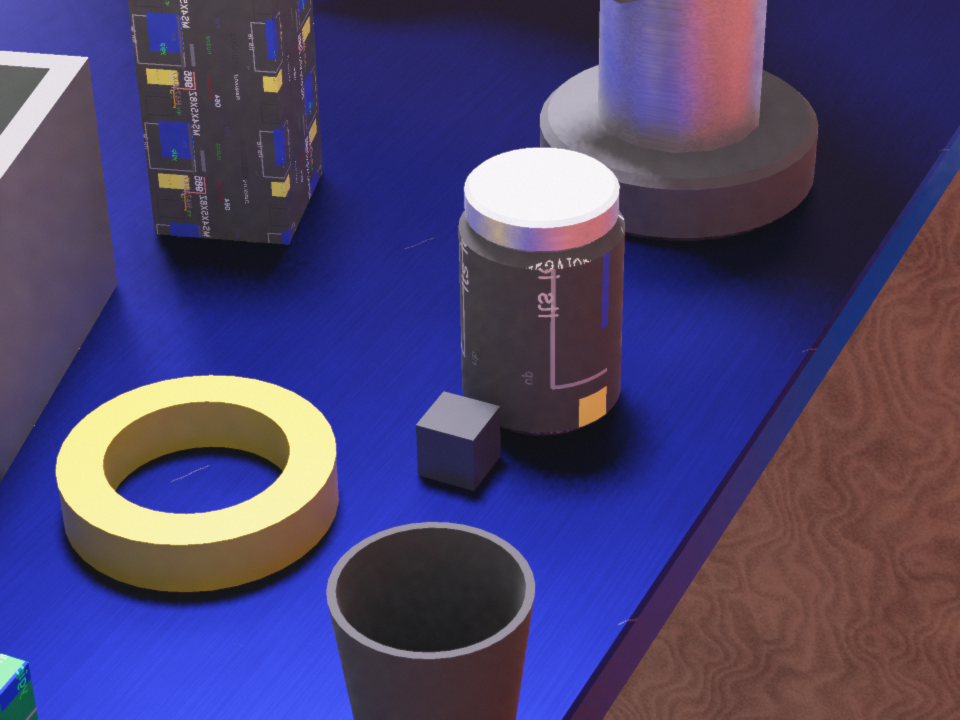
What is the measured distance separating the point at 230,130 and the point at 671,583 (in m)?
0.32

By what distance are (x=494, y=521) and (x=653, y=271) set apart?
0.668 ft

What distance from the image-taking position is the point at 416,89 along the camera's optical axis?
3.924ft

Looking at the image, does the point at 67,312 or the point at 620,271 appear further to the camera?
the point at 67,312

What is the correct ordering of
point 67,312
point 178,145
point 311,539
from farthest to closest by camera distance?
1. point 178,145
2. point 67,312
3. point 311,539

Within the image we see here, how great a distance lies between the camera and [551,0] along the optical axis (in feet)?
4.22

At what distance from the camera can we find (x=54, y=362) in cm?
96.2

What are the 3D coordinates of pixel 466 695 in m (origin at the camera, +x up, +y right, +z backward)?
(-0.108, -0.004, -0.700)

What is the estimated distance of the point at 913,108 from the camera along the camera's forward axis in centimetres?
117.0

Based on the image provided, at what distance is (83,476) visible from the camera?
87.4cm

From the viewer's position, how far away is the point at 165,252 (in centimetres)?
106.0

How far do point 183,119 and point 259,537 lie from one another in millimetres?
267

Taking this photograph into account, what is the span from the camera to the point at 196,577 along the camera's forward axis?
848mm

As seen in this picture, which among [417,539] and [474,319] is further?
[474,319]

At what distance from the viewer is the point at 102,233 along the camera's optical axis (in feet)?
3.31

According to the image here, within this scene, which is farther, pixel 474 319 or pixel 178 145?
pixel 178 145

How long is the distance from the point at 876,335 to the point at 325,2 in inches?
18.17

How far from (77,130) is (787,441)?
75.2 cm

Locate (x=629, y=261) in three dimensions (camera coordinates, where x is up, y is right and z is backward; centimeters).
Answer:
(4.7, 7.2, -104.7)

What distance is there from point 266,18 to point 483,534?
1.151 ft

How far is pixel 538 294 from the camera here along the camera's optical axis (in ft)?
2.90

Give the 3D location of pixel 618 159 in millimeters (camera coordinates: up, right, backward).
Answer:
(98, 67, -1058)

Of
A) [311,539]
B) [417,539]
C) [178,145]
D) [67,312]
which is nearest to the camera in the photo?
[417,539]
